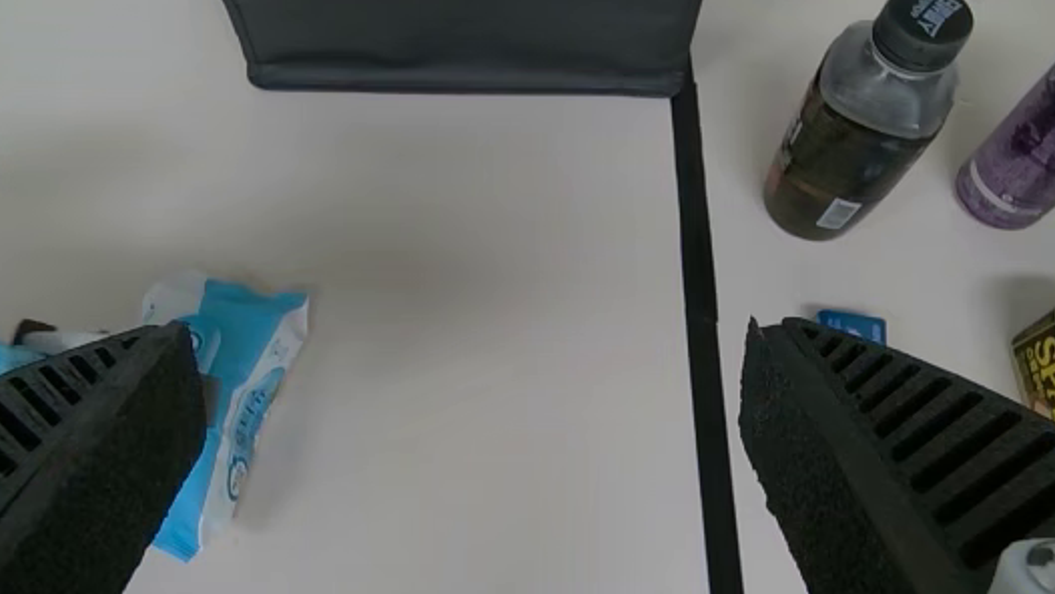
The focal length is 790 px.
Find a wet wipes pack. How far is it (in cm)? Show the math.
Position in the image: (249, 334)
Edges: (179, 558), (232, 282)
Apparent span = sqrt((232 - 179)^2 + (558 - 282)^2) = 281 px
Real span: about 15.4 cm
Distance from the camera = focal length * real span / apparent span = 790 * 15.4 / 281 = 43.3 cm
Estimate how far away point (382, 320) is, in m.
0.47
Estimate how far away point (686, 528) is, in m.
0.42
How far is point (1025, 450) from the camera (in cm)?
7.9
